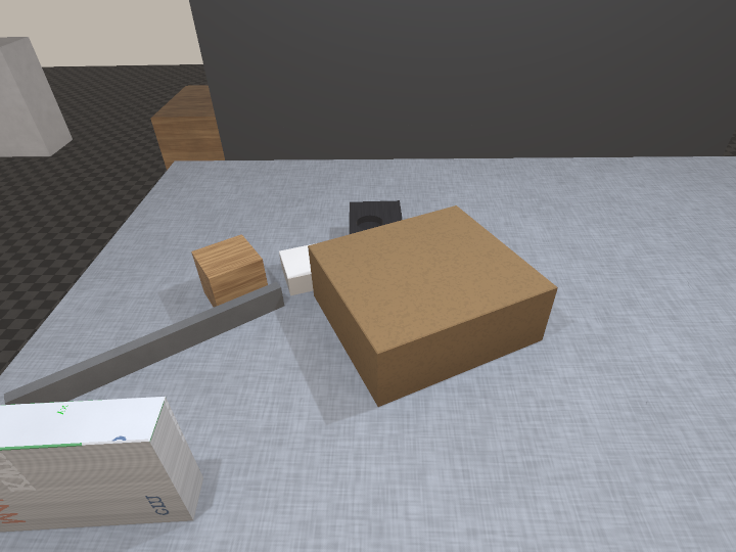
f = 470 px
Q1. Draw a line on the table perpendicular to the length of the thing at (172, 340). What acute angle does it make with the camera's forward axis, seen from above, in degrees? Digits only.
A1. 35

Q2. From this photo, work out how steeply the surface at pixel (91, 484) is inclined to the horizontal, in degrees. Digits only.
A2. 90

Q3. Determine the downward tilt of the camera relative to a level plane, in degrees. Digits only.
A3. 39

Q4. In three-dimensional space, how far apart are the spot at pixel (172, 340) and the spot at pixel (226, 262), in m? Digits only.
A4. 0.08

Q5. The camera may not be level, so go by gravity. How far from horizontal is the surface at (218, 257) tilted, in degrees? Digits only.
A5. 0

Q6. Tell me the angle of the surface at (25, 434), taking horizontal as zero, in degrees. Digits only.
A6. 0

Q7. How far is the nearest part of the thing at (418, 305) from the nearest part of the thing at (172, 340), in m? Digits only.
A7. 0.03

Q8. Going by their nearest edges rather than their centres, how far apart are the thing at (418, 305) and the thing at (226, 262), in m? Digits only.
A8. 0.04

